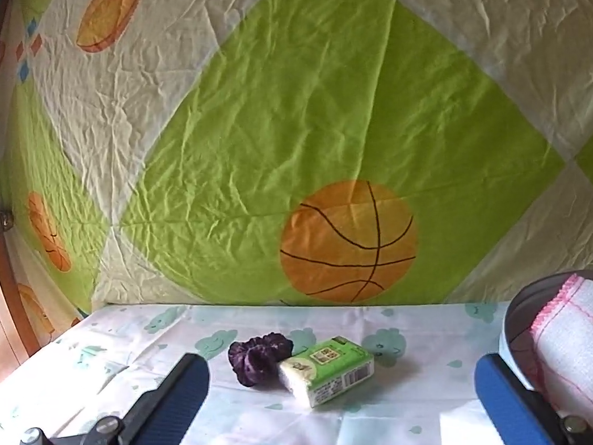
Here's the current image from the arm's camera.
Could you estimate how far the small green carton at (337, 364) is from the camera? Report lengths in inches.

Around 9.8 in

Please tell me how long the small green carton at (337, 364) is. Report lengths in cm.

Around 7.2 cm

